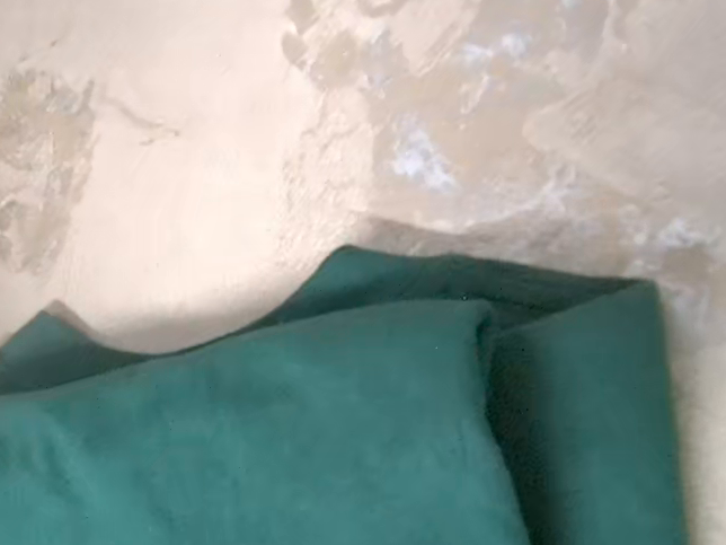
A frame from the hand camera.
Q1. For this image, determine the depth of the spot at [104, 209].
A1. 28.0 cm from the camera.

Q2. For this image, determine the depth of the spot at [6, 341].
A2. 29.3 cm from the camera.

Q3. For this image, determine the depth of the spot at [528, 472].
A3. 18.6 cm from the camera.

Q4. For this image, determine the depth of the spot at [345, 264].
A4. 22.2 cm from the camera.

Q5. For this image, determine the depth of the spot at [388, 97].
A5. 23.4 cm from the camera.

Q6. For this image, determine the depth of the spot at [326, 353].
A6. 19.2 cm from the camera.

